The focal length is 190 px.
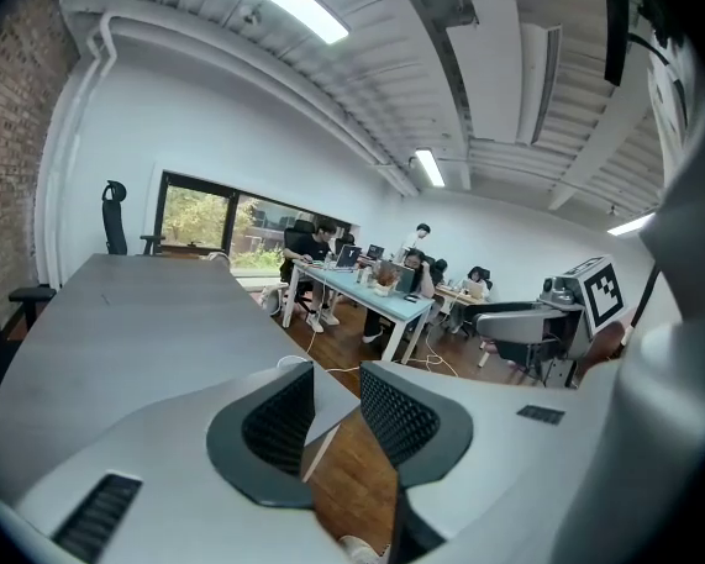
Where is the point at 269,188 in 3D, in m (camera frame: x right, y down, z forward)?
(-1.068, -1.221, 2.100)

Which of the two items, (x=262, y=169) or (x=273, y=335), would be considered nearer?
(x=273, y=335)

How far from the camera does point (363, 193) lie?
3.599 metres

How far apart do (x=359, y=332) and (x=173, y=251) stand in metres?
2.411

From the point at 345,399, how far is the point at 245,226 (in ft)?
8.247

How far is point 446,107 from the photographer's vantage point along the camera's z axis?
1.313m

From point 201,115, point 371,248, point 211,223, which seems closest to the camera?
point 201,115

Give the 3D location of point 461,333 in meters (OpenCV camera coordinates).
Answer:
(1.949, 0.947, 3.100)

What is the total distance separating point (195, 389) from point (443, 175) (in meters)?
4.721

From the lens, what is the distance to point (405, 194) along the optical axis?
3.972 metres

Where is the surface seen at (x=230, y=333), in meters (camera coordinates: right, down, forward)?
(-0.365, 0.164, 0.489)

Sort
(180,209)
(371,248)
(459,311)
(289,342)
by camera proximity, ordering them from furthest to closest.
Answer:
(371,248), (459,311), (180,209), (289,342)

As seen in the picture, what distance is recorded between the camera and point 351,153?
2.921 m

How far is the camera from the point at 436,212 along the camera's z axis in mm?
3756

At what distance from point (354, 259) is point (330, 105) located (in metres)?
1.717

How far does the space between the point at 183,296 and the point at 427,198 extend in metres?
4.487

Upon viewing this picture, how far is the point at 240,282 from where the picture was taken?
7.613 feet

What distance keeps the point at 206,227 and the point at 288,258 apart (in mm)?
1162

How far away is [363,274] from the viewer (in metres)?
1.400

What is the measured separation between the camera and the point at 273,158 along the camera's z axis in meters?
1.941

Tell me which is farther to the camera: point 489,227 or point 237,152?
point 489,227

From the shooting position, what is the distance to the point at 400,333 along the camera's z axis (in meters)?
1.172
